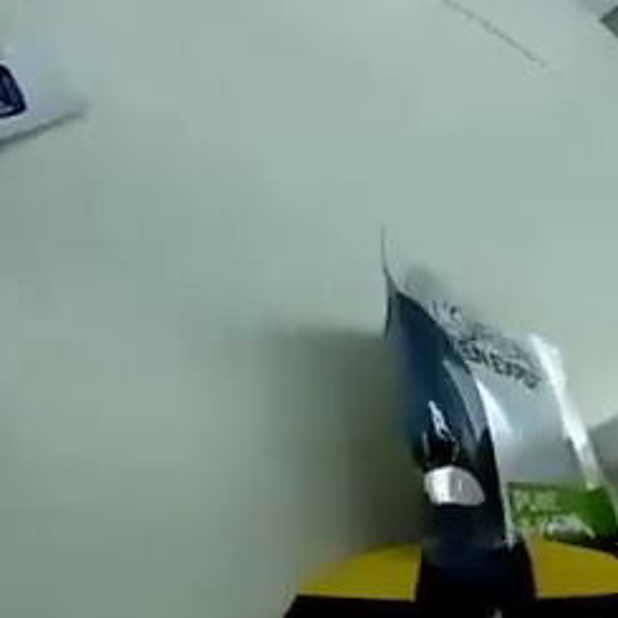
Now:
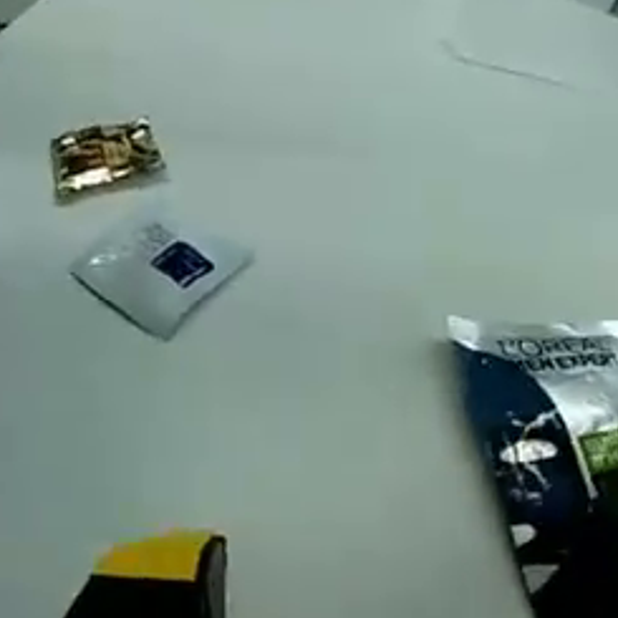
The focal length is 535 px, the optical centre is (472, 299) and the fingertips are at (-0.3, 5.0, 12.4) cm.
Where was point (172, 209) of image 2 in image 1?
[15, 28]
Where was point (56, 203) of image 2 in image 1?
out of view
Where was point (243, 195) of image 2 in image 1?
[110, 36]
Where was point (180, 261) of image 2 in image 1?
out of view
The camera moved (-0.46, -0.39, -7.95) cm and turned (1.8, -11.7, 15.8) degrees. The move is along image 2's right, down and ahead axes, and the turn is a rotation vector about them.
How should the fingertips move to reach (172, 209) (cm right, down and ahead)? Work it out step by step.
Match in image 1: (15, 28)
Lens distortion: too large to triangulate
Estimated depth ~ 23.1 cm
Right of the camera ~ -14.8 cm
Down from the camera ~ -4.4 cm
Offset = (right, down, depth) - fingertips = (-14.8, -4.4, 23.1) - (-0.3, 5.0, 12.4) = (-14.5, -9.4, 10.7) cm
Between the fingers? no
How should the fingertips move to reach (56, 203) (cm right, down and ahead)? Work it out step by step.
Match in image 1: out of view, so can't triangulate
Estimated depth ~ 20.5 cm
Right of the camera ~ -20.9 cm
Down from the camera ~ -4.8 cm
Offset = (right, down, depth) - fingertips = (-20.9, -4.8, 20.5) - (-0.3, 5.0, 12.4) = (-20.6, -9.8, 8.1) cm
Between the fingers? no
